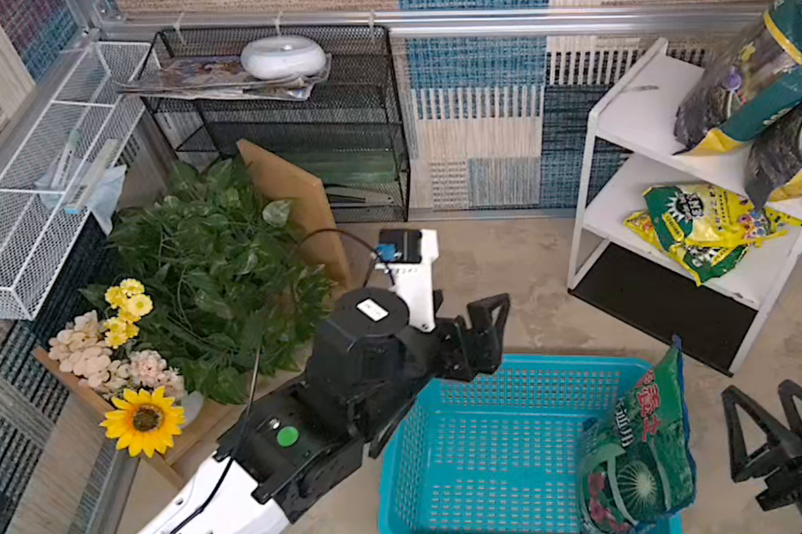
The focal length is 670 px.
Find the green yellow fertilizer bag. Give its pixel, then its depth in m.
(707, 230), 0.898 m
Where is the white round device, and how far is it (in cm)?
(279, 56), 90.4 cm
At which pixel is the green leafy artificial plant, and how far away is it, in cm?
(218, 266), 82.7 cm
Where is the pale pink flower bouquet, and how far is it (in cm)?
(82, 348), 75.8 cm
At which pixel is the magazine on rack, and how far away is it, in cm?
(219, 76), 91.2 cm
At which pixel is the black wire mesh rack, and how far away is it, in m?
(347, 132), 1.128 m
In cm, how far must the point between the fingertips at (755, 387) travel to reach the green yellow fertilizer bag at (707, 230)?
32.4
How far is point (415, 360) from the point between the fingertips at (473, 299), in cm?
13.5
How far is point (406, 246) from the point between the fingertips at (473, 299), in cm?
14.0
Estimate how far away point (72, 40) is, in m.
0.915
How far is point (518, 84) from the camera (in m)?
1.071
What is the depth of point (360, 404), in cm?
50.2
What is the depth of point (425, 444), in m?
0.930
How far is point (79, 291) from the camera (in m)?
0.761
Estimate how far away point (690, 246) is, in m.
0.910
